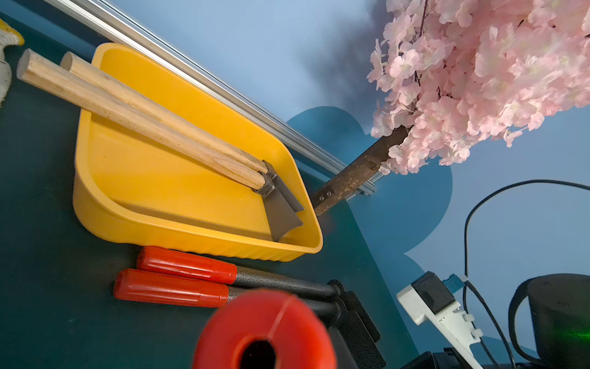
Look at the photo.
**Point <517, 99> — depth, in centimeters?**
Approximately 34 cm

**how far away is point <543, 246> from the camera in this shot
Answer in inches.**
Approximately 24 in

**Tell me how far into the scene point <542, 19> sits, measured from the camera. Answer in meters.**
Approximately 0.31 m

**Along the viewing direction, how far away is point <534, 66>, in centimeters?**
Approximately 31 cm

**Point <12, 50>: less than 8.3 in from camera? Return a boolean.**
False

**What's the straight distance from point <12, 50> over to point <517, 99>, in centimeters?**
Approximately 60 cm

